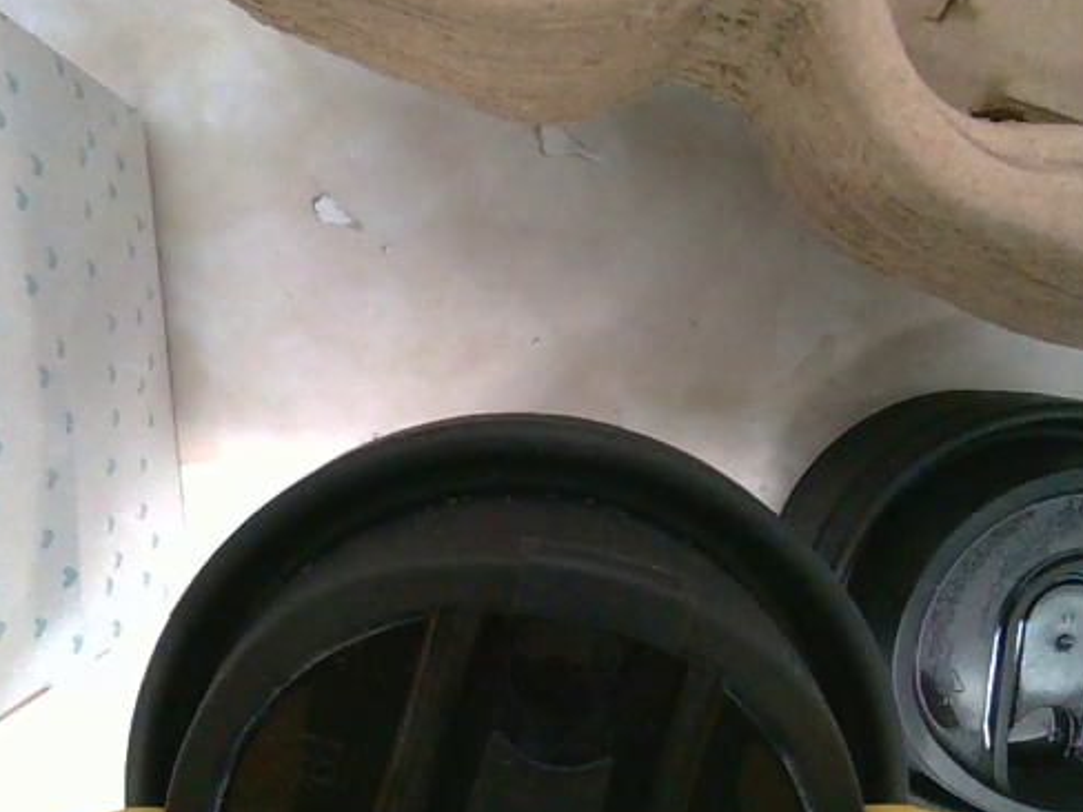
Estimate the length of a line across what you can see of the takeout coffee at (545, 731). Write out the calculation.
True size ≈ 8.1 cm
Opposite edges: (134, 731), (893, 731)
Apparent size = 893 - 134 = 759 px
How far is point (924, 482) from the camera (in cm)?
16.5
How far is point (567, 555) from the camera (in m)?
0.074
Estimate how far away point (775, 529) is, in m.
0.091
